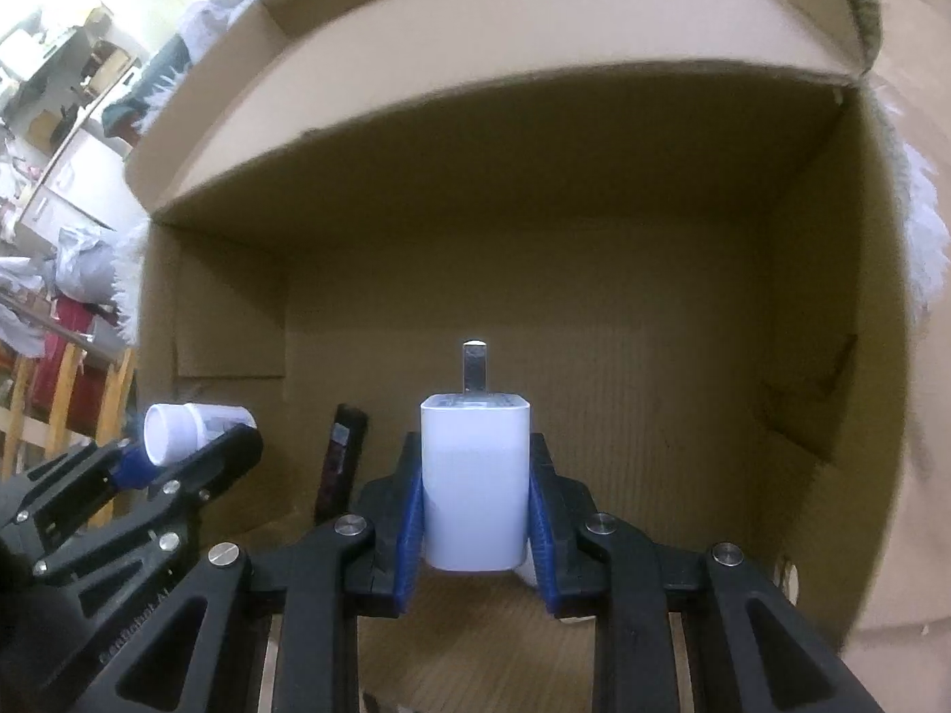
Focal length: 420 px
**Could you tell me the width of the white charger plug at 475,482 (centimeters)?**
2.6 cm

